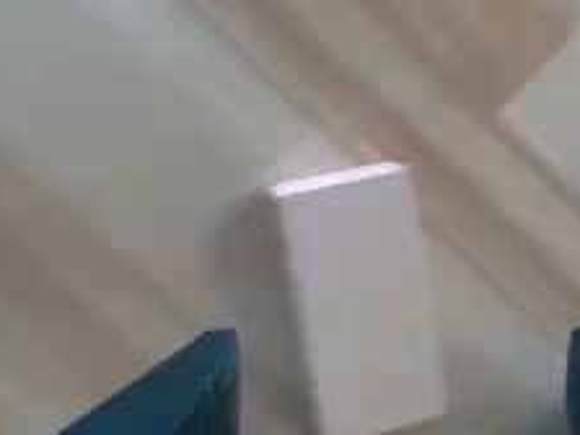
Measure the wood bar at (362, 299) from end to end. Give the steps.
Physical size ~ 6.2 cm
Edge pixels: (339, 175), (387, 432)
Apparent size = sqrt((387 - 339)**2 + (432 - 175)**2) = 261 px
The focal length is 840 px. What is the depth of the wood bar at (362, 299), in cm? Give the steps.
Distance from the camera = focal length * physical size / apparent size = 840 * 6.2 / 261 = 20.0 cm
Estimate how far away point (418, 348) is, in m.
0.20
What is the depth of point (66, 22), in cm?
18.5
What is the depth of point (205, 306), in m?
0.20
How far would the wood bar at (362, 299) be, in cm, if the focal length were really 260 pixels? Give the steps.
Distance from the camera = focal length * physical size / apparent size = 260 * 6.2 / 261 = 6.2 cm
